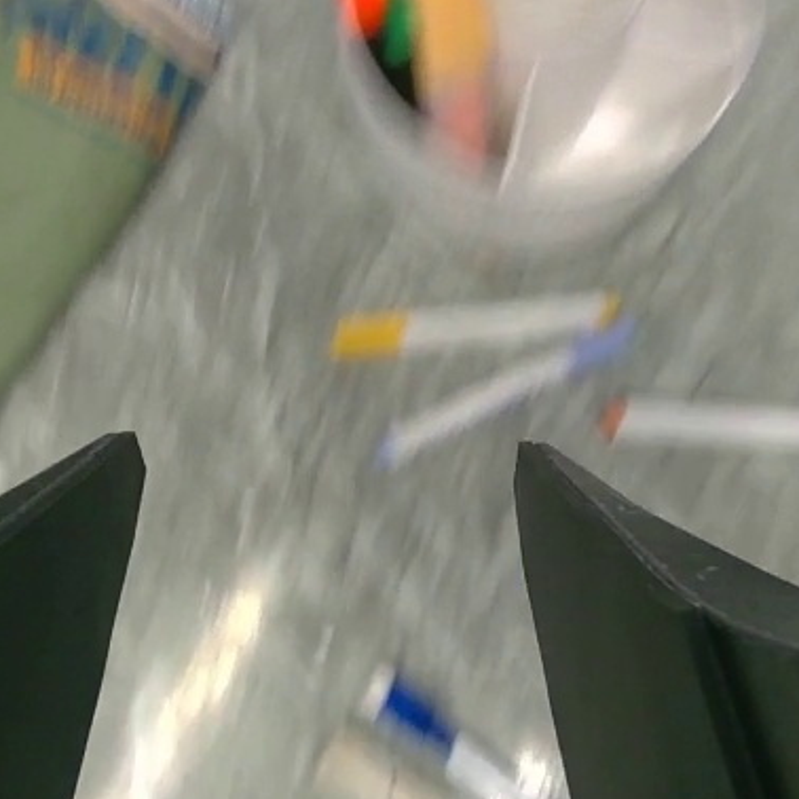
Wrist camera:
The marker at (x=432, y=330): left or right of the hand? Answer in a sentence.
To grasp the marker at (x=432, y=330), the jaws have to slide right.
Tool tip moves 90 mm along its heading. Still short of the marker at (x=432, y=330) afterwards? True or false?
true
